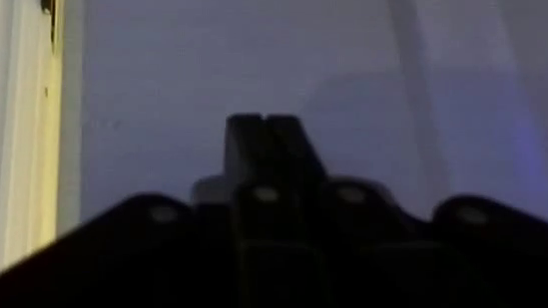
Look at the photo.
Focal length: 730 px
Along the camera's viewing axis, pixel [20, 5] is 0.48 m out.
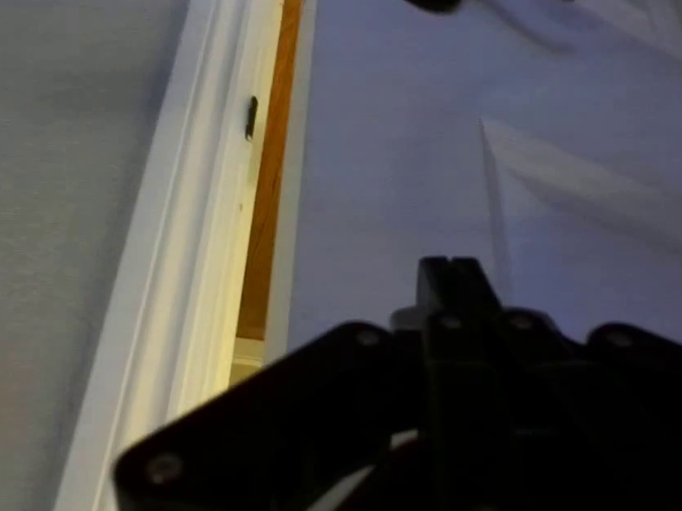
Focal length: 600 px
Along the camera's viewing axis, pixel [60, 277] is 0.37 m out.
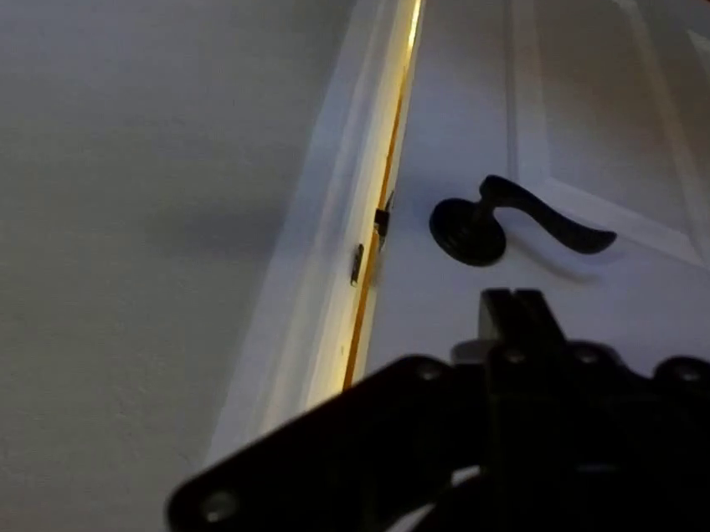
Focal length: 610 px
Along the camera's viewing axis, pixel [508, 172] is 0.63 m out.
